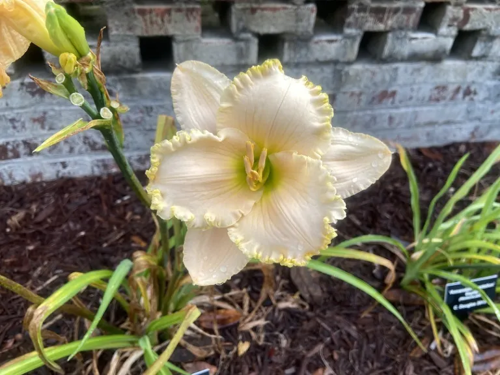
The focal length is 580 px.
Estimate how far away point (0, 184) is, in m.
0.628
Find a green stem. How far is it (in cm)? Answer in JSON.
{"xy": [125, 165], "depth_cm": 37.2}
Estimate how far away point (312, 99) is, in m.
0.354
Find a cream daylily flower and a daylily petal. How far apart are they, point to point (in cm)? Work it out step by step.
Cream daylily flower: pixel (256, 169), depth ≈ 37.2 cm
Daylily petal: pixel (290, 212), depth ≈ 35.6 cm
Difference across the image ≈ 3.4 cm
Depth difference = 37.2 - 35.6 = 1.6 cm
Straight-line distance = sqrt(difference across the image^2 + depth difference^2) = sqrt(3.4^2 + 1.6^2) = 3.8 cm
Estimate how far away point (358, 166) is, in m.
0.382
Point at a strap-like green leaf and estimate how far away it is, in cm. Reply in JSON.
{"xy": [365, 289], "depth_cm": 46.3}
